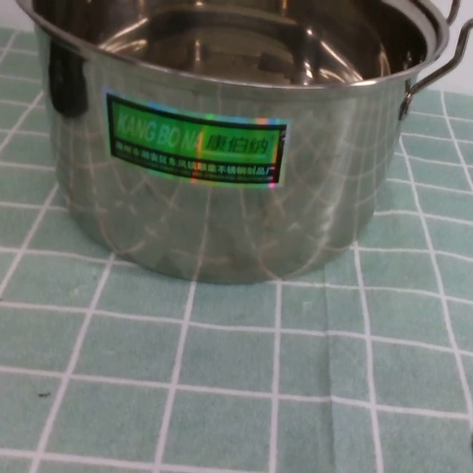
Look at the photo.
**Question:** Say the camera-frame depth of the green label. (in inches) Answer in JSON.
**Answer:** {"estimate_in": 10.7}

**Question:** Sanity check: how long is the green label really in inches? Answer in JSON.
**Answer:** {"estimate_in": 3.2}

